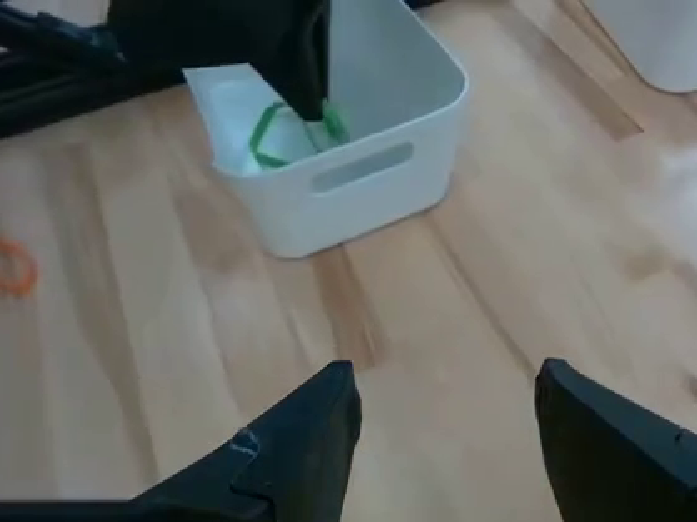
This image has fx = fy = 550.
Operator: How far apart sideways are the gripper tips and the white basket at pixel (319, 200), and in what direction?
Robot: Left 56 millimetres
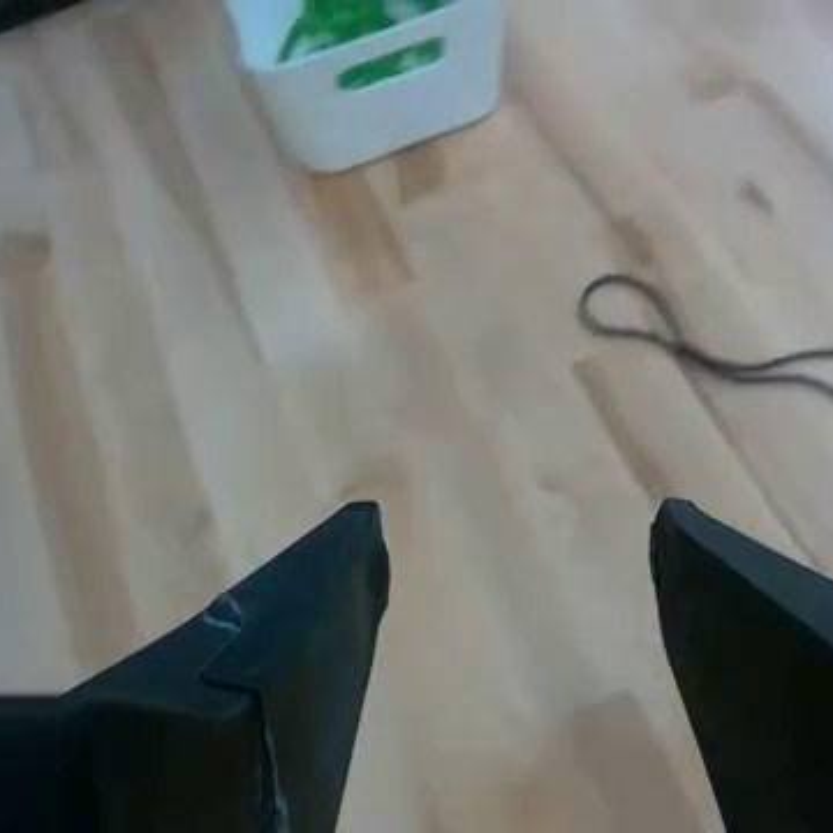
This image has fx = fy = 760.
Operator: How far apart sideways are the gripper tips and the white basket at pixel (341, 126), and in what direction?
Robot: Left 72 millimetres
